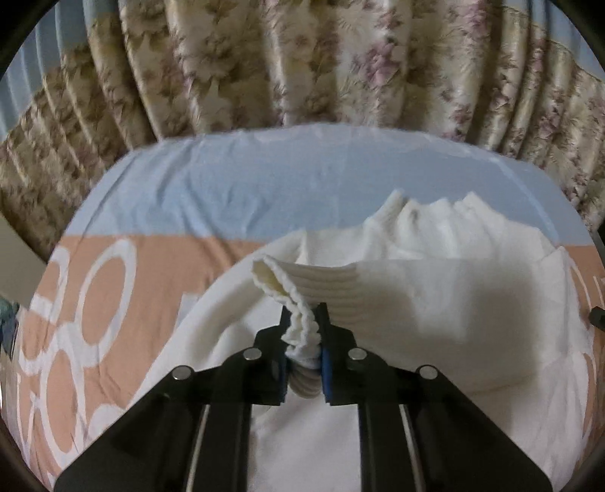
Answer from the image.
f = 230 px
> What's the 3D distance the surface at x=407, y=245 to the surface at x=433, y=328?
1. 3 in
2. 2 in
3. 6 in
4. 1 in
1. 3 in
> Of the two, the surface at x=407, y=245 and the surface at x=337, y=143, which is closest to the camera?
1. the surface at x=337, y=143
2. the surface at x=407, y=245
2. the surface at x=407, y=245
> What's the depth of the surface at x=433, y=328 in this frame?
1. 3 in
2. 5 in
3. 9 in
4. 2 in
2. 5 in
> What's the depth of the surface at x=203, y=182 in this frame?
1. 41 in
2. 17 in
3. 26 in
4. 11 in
4. 11 in
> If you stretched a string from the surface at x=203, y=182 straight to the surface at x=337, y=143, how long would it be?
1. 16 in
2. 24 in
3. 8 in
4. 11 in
3. 8 in
